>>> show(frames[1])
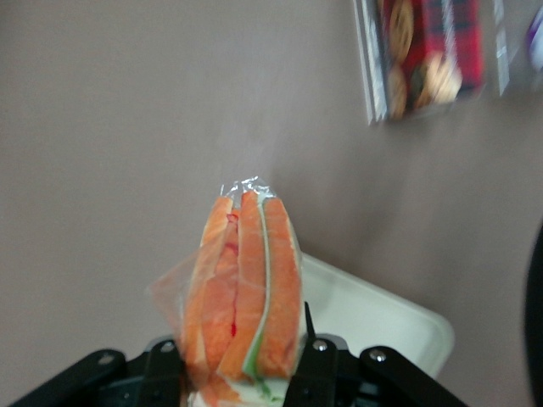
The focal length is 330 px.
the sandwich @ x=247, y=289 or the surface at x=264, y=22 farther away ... The surface at x=264, y=22.
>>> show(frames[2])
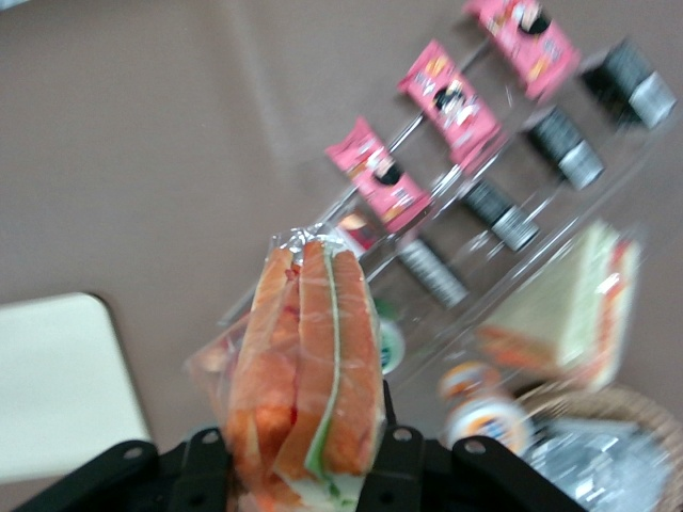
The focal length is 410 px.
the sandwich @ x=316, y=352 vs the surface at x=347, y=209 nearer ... The sandwich @ x=316, y=352.
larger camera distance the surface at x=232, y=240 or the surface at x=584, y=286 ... The surface at x=232, y=240.
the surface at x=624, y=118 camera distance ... 36.9 centimeters.
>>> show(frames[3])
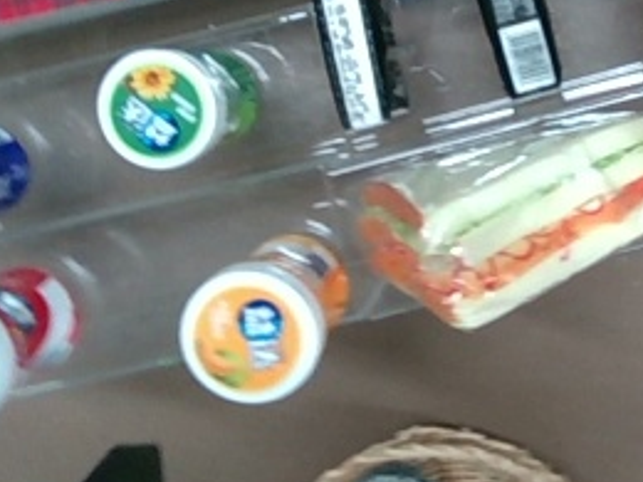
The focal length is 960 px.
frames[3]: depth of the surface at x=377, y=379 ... 63.6 centimeters.
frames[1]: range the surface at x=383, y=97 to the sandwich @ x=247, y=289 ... 27.4 centimeters.
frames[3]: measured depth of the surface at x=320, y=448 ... 65.3 centimeters.
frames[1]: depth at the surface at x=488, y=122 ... 34.5 centimeters.
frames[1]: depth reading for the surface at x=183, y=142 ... 36.2 centimeters.
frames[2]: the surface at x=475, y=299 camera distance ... 52.6 centimeters.
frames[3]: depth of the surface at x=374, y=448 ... 61.2 centimeters.
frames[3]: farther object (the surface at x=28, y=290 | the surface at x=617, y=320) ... The surface at x=617, y=320.
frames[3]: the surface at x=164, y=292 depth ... 64.6 centimeters.
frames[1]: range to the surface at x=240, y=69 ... 35.0 centimeters.
